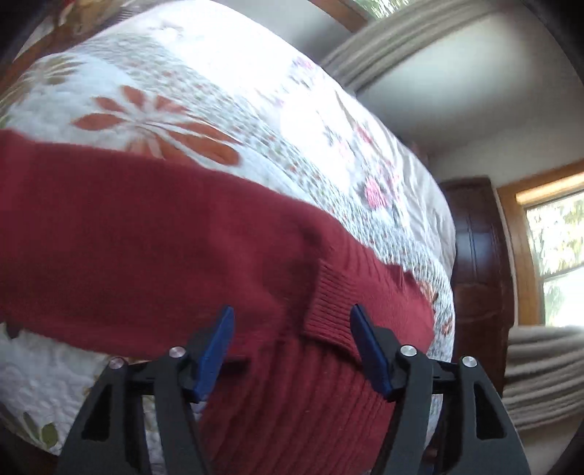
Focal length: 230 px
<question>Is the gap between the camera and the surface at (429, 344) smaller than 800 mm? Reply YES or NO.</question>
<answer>YES</answer>
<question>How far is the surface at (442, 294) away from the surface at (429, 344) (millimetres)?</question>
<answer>232 mm</answer>
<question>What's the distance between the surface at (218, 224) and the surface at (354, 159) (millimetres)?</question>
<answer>710 mm</answer>
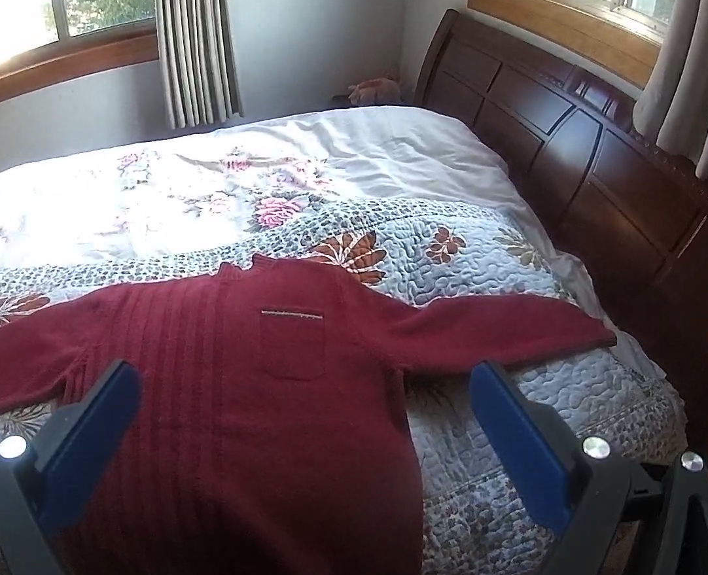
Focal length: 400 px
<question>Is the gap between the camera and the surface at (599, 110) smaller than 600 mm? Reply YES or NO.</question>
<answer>NO</answer>
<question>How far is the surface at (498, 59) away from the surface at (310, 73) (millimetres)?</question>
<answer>998 mm</answer>
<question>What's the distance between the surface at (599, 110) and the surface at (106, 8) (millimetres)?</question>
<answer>2198 mm</answer>
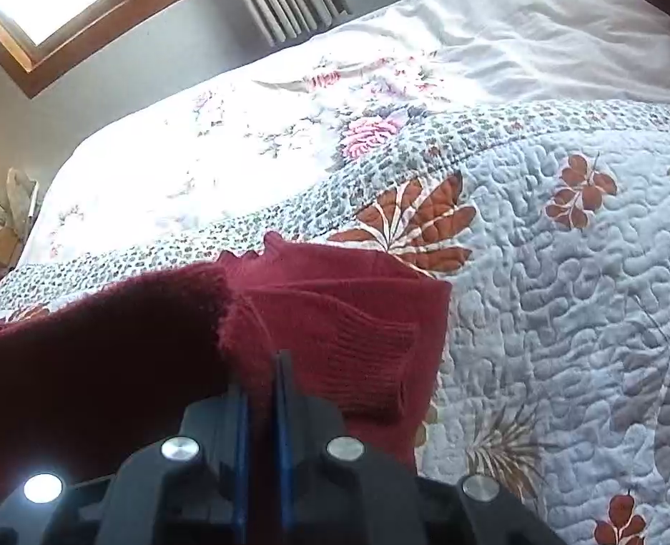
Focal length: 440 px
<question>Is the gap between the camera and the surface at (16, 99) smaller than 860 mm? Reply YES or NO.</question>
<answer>NO</answer>
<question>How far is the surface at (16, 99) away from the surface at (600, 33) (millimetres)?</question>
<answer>2628 mm</answer>
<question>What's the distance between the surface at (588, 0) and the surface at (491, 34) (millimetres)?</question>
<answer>218 mm</answer>
